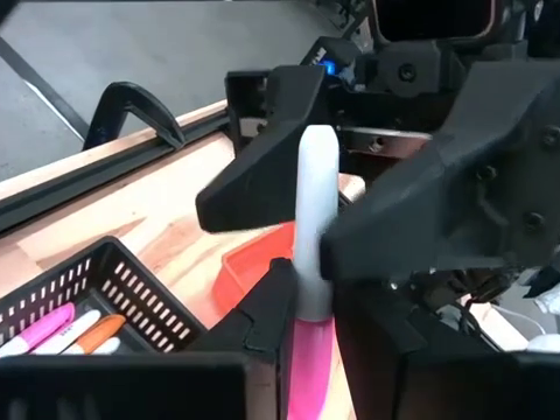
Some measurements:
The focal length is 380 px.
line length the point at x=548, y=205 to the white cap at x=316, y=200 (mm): 66
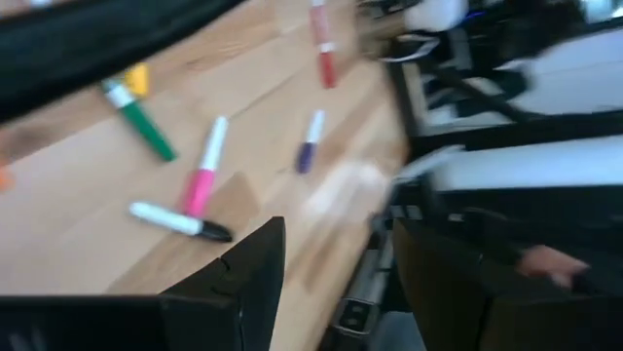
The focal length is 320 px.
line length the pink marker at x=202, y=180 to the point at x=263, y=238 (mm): 175
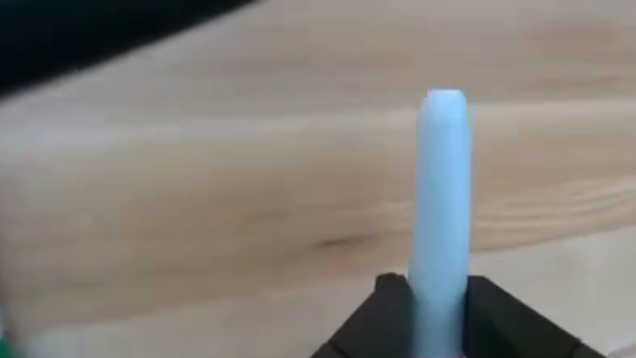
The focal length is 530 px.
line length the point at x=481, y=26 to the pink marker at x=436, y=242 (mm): 81
